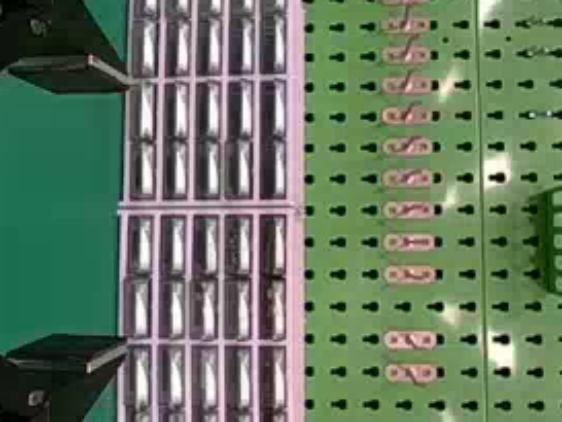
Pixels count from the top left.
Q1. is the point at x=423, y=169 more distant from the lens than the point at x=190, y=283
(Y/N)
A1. Y

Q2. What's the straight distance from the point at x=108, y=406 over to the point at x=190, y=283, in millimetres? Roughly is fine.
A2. Just about 172 mm.

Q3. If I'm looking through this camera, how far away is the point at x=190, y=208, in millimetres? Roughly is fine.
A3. 568 mm.

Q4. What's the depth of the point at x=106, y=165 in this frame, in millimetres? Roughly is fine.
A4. About 561 mm from the camera.

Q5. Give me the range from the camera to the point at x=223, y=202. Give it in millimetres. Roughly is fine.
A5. Roughly 563 mm from the viewpoint.

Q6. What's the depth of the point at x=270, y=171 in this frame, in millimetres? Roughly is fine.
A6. Close to 562 mm.

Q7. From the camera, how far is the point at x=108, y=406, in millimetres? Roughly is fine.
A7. 545 mm, roughly.

